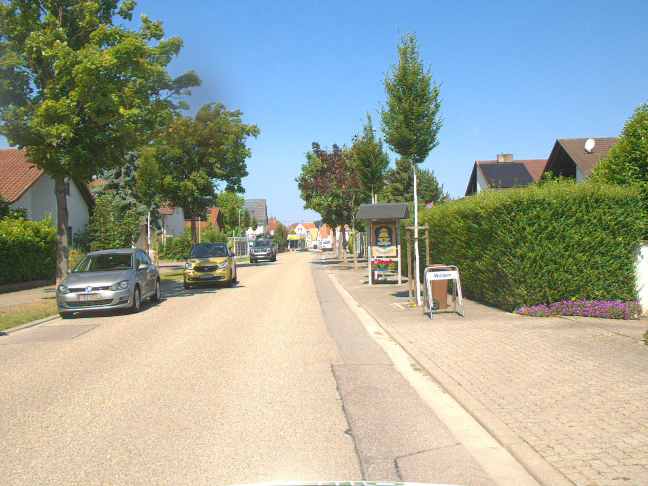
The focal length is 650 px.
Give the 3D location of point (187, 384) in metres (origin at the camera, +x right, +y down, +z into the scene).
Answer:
(-1.46, 1.44, 6.99)

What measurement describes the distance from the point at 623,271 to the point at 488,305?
9.41 ft

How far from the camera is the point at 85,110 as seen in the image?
59.1ft

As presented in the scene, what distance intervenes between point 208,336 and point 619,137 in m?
10.6

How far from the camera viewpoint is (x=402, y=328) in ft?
37.8

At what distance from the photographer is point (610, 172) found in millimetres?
15120

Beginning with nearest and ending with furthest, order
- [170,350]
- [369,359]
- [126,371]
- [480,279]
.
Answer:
[126,371], [369,359], [170,350], [480,279]

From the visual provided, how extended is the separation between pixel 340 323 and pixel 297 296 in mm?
6223

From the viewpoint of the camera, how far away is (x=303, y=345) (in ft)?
32.2

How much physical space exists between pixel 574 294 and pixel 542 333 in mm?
3037

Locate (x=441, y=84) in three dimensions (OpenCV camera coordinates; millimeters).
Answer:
(2712, -3491, 15140)

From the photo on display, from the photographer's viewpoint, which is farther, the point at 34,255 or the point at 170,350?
the point at 34,255

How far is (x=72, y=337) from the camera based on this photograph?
443 inches

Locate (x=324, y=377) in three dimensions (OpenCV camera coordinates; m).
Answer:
(0.00, 1.44, 7.39)

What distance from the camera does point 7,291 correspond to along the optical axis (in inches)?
918

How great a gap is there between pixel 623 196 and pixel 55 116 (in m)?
13.1

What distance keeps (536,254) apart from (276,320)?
523cm

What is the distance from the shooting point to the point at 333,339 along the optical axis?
10.6 m

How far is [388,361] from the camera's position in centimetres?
847

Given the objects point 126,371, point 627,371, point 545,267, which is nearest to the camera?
point 627,371

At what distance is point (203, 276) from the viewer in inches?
892

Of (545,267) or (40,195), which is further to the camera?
(40,195)

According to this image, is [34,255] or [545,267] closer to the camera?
[545,267]
